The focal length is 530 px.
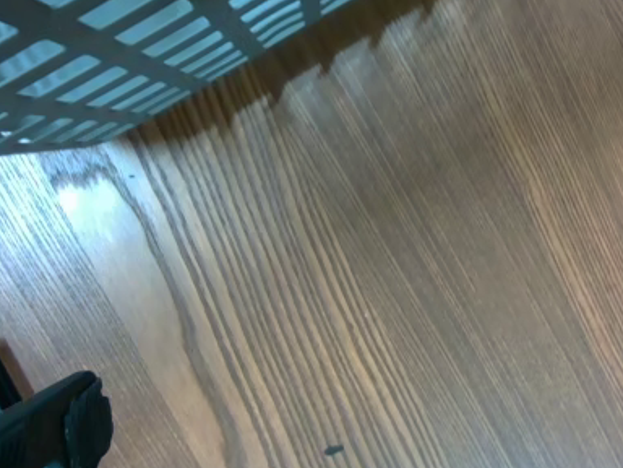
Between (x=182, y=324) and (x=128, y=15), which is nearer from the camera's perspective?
(x=128, y=15)

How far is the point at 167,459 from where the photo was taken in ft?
1.204

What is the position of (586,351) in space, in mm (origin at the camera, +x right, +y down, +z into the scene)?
(183, 79, 334)

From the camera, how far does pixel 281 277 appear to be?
0.349 metres

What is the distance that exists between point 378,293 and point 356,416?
84 millimetres

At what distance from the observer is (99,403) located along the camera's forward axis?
102mm

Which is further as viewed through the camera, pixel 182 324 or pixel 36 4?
pixel 182 324

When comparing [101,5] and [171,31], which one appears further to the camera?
[171,31]

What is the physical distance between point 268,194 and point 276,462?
178 mm

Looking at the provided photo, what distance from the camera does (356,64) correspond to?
33.4 centimetres

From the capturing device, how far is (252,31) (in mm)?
248

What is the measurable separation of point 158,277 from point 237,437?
118mm

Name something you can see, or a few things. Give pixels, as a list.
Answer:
- dark mesh basket (98, 2)

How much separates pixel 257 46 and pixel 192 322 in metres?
0.181

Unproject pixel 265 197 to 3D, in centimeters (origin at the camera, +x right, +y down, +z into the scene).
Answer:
(-2.9, -2.4, 34.6)

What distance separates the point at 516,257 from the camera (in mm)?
333

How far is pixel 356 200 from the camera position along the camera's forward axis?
1.117 ft

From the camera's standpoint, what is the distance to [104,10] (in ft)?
0.501
